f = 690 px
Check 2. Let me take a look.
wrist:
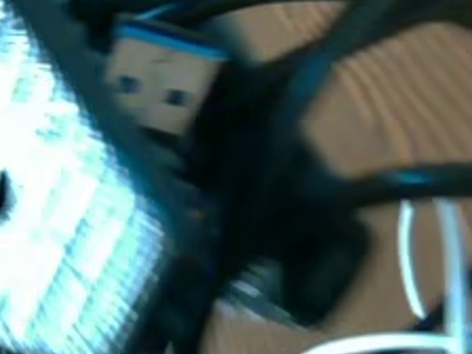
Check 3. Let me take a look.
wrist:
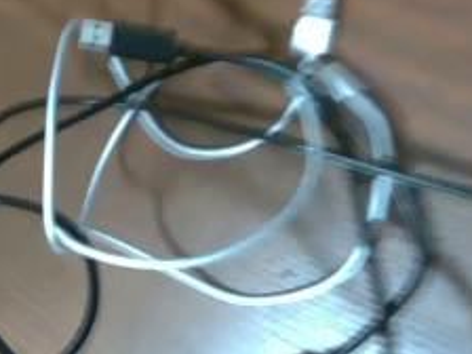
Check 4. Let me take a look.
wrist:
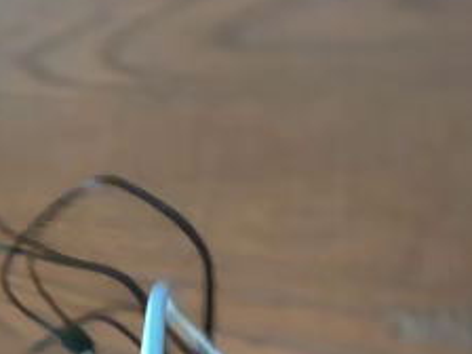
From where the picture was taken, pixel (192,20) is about 0.554 m away.
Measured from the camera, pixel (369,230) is 0.428 m away.
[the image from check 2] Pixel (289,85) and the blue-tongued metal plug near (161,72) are 0.017 m apart.
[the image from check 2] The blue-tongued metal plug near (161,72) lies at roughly 0.090 m from the camera.
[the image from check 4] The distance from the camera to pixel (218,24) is 0.540 m.
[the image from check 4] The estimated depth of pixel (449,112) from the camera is 0.436 m.
